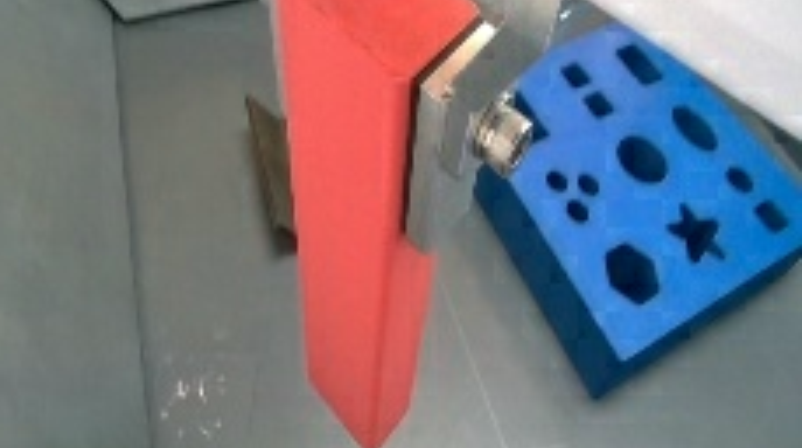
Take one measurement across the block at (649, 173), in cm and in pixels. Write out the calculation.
Physical size ~ 23.3 cm
Edge pixels: (516, 264), (733, 117)
Apparent size = sqrt((733 - 516)**2 + (264 - 117)**2) = 262 px
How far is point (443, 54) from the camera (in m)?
0.112
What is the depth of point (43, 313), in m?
0.371
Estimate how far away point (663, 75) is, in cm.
51.9
